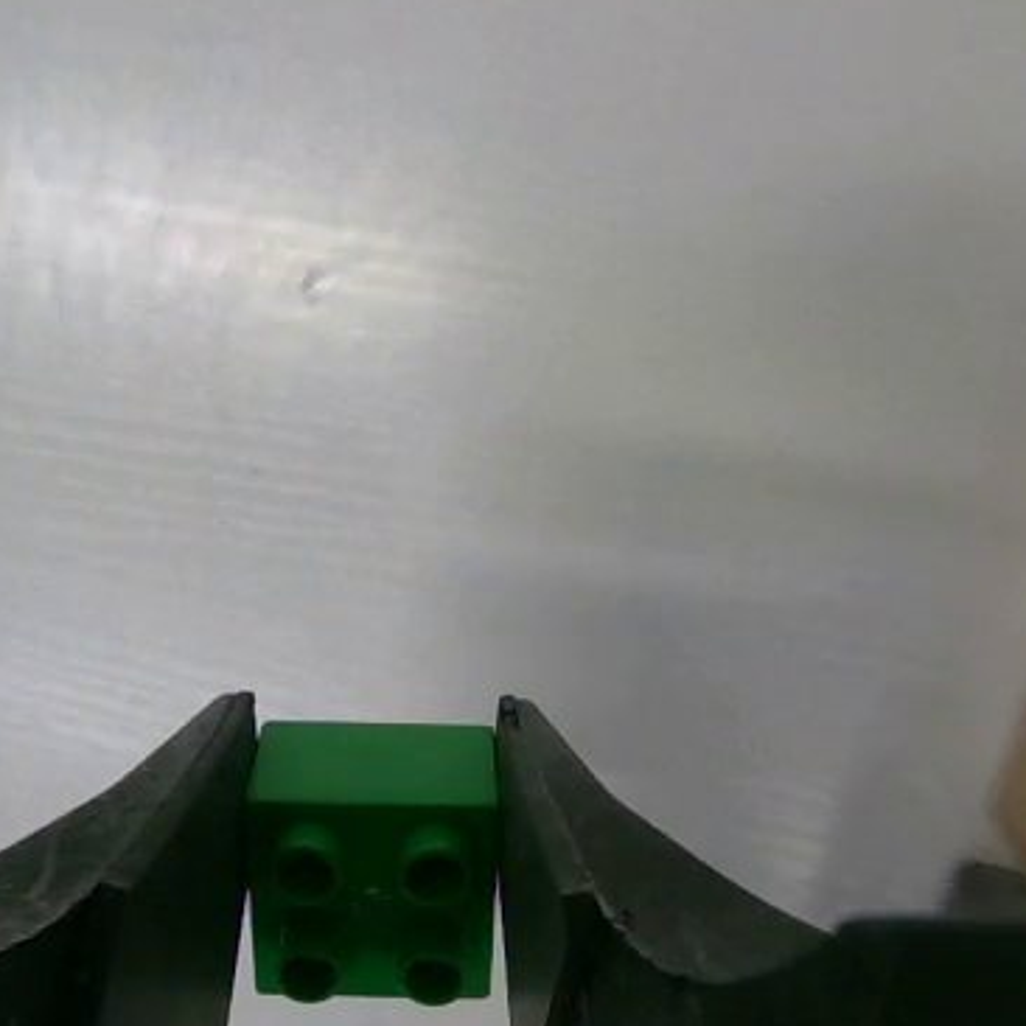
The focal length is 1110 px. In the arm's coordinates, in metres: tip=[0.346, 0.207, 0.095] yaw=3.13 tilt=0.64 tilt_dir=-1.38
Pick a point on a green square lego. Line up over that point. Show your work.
Green square lego: at (371, 862)
Going straight down, the gripper lands at: (374, 724)
Gap right in the image ≈ 0.003 m
Gap up in the image ≈ -0.009 m
Image right, in the arm's axes = (cos(yaw), sin(yaw)) = (cos(3.13), sin(3.13)) = (-1.000, 0.012)
Image up, in the arm's axes = (-sin(yaw), cos(yaw)) = (-0.012, -1.000)
Move = gap right × image right + gap up × image up = 0.003 × (-1.000, 0.012) + (-0.009) × (-0.012, -1.000) = (-0.003, 0.009) m
Target = tip + move = (0.346, 0.207) + (-0.003, 0.009) = (0.343, 0.216) m
Length of the move = √((-0.003)² + 0.009²) = 0.009 m
Lined up to begin with (within 0.02 m)? 0.009 < 0.02, so yes
